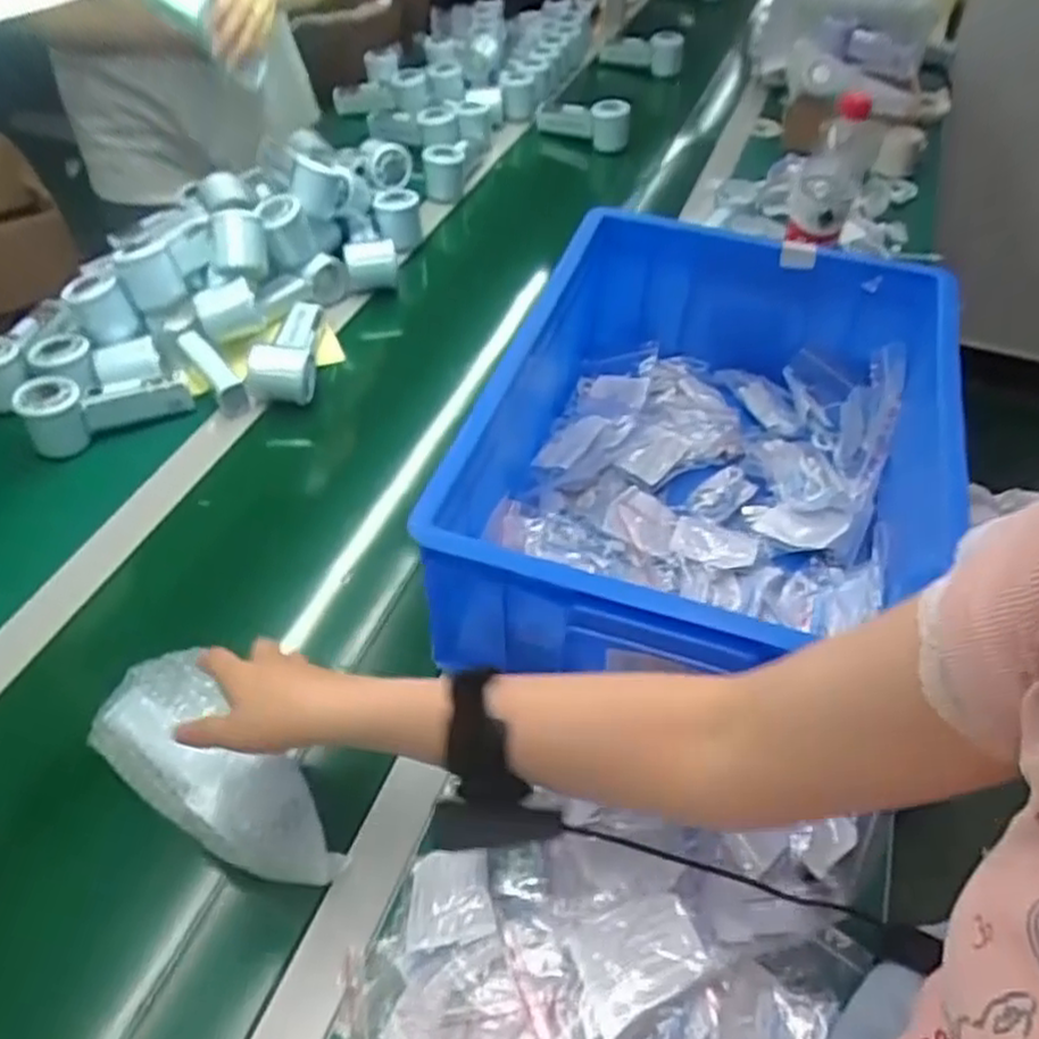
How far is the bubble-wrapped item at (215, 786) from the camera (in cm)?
54.2
